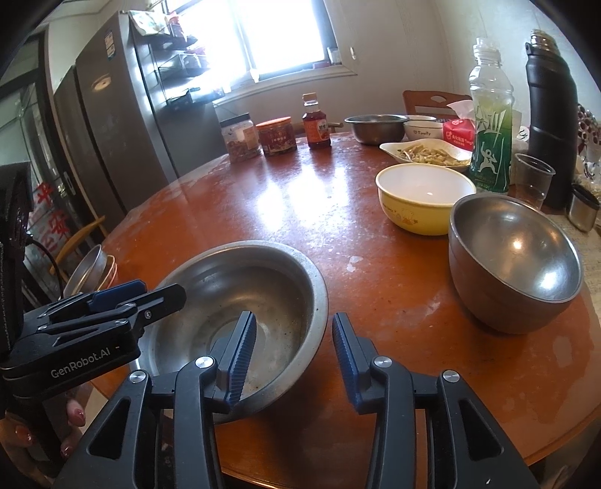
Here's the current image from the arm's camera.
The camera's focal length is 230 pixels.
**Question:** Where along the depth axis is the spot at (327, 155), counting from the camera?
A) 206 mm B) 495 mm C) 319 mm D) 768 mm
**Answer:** B

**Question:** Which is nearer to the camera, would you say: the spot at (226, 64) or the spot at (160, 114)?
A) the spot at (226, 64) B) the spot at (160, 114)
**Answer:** B

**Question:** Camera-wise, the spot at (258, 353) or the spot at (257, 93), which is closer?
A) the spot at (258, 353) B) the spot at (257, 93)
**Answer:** A

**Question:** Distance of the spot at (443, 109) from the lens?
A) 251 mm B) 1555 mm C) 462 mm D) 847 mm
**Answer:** D

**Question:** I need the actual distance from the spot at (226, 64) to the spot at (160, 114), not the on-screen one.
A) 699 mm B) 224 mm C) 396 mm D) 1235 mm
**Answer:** A

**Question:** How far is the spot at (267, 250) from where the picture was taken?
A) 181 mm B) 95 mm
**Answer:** A

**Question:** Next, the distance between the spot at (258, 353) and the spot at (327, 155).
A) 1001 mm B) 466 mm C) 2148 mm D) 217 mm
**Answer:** B

